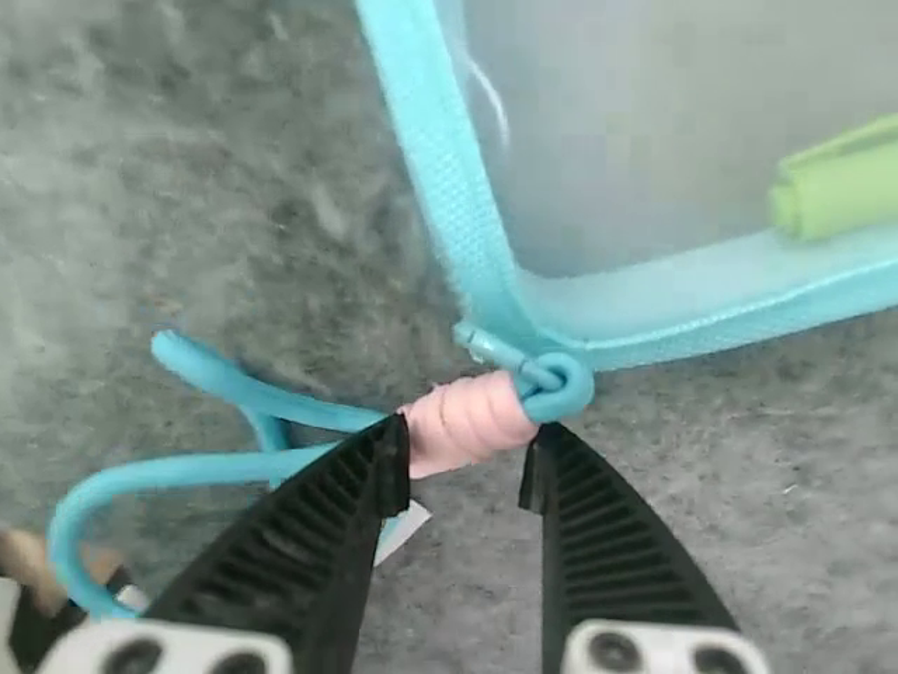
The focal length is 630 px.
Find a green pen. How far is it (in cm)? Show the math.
Position in the image: (841, 177)
Edges: (828, 141), (849, 230)
Size in the image = sqrt((849 - 828)^2 + (230 - 141)^2) = 91 px
Physical size ≈ 1.7 cm
Distance = focal length * physical size / size in the image = 630 * 1.7 / 91 = 11.8 cm
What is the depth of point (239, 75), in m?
0.118
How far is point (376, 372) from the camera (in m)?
0.139
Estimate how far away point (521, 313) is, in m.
0.123
